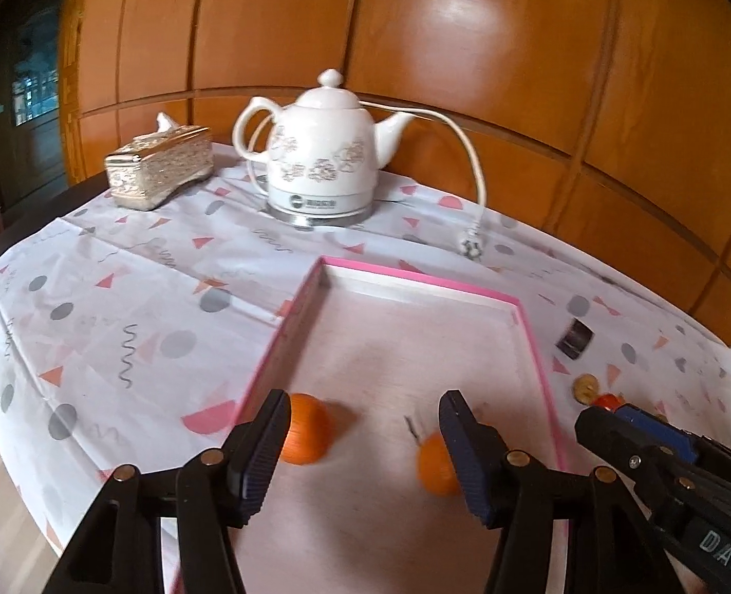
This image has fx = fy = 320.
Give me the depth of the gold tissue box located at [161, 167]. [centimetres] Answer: Roughly 37.6 centimetres
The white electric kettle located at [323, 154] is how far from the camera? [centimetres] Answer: Roughly 32.8 centimetres
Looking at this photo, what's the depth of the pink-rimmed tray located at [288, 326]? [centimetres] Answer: Roughly 21.2 centimetres
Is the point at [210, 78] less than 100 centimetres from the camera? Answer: Yes
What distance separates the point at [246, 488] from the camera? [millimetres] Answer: Roughly 64 millimetres
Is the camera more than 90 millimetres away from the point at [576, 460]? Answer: Yes
